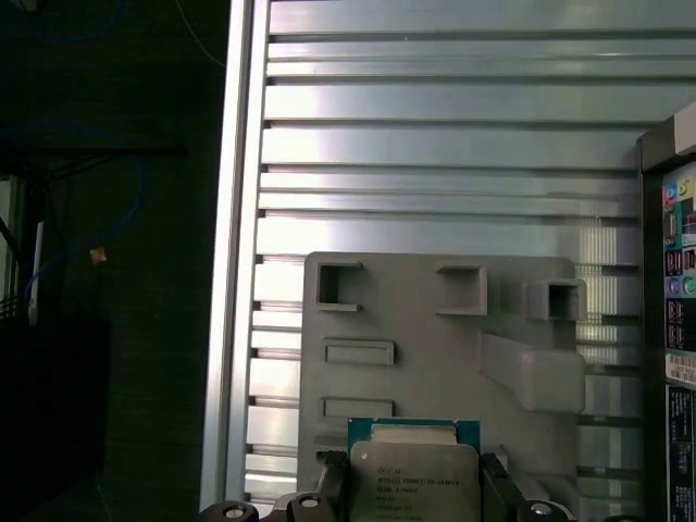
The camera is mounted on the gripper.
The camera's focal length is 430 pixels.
From the camera, the grey tray at column 436, row 315 is more distant than the cpu at column 413, row 481 by 9 in.
The range from the camera to the surface at column 168, row 332 is 48 in.
The surface at column 412, row 101 appears at a camera distance of 14 in.
The camera depth at the surface at column 522, row 372 is 8 in.
